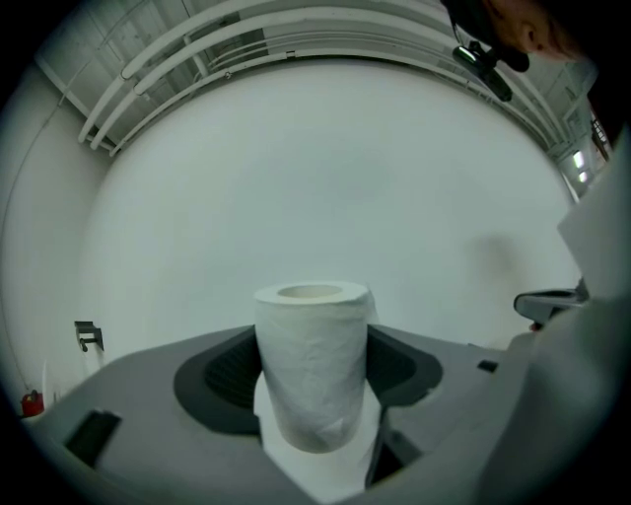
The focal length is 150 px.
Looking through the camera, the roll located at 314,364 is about 6.0 centimeters away.
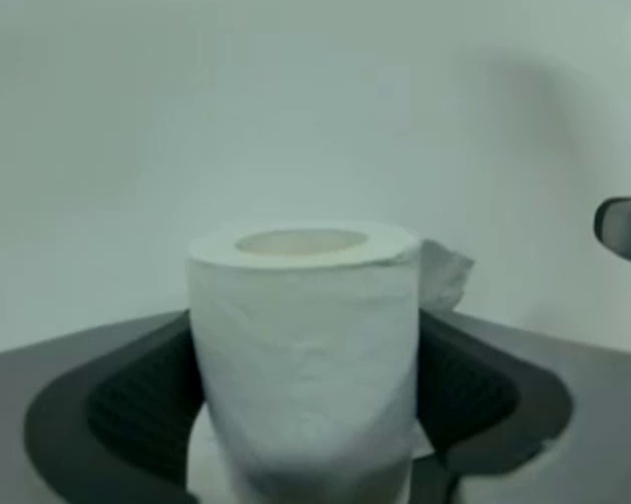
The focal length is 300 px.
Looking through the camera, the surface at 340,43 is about 15.3 centimeters away.
